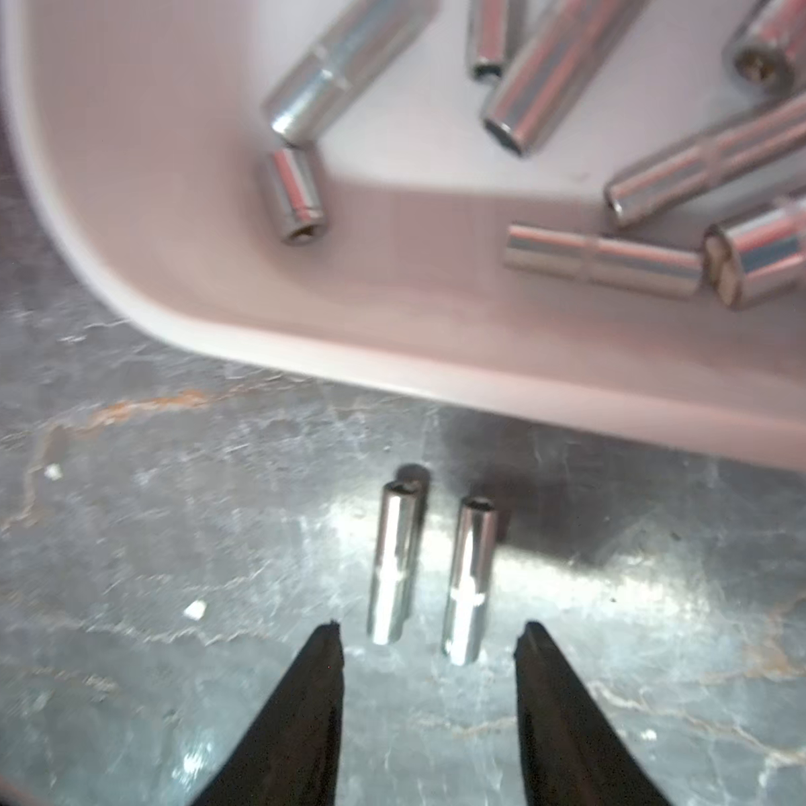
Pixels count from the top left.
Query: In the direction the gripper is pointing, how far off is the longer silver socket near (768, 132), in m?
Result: Still 0.055 m.
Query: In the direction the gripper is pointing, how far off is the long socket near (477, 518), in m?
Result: Still 0.043 m.
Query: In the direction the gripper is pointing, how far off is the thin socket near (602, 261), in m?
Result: Still 0.055 m.
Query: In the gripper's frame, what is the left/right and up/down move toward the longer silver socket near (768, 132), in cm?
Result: Move 7.8 cm to the right and 9.2 cm up.
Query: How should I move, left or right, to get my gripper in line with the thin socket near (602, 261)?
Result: Right, judging by the image.
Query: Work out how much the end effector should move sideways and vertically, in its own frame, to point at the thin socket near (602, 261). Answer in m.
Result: The alignment correction needed for the thin socket near (602, 261) in the gripper's frame is 0.045 m to the right and 0.065 m up.
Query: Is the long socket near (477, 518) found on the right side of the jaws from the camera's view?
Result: yes
